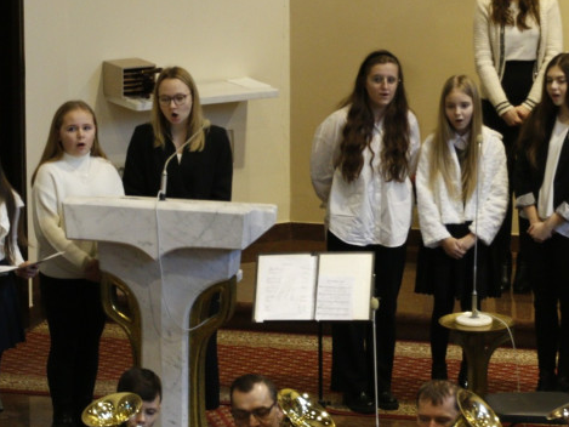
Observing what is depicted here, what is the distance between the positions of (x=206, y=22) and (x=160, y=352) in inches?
259

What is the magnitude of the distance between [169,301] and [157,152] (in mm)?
1440

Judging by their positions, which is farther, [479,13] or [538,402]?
[479,13]

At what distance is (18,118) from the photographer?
16423mm

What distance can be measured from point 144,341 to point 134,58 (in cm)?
579

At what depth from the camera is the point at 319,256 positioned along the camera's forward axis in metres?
12.1

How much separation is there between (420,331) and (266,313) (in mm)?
4751

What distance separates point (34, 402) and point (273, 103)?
4877 millimetres

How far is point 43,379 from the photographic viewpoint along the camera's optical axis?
15510mm

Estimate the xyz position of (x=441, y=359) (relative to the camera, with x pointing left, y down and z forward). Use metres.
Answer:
(-0.69, 0.64, 14.36)

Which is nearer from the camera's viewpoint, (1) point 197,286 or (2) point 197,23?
(1) point 197,286

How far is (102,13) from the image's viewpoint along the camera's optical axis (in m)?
17.8

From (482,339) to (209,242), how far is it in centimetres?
149

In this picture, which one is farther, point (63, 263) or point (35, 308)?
point (35, 308)

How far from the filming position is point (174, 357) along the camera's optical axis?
486 inches

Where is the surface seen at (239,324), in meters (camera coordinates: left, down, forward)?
(0.23, 0.57, 16.79)

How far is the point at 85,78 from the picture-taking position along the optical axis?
17599 millimetres

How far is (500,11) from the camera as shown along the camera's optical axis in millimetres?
16930

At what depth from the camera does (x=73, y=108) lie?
43.8ft

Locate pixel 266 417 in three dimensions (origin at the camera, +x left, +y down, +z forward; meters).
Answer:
(0.06, 0.67, 10.79)

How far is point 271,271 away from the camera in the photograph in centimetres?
1193
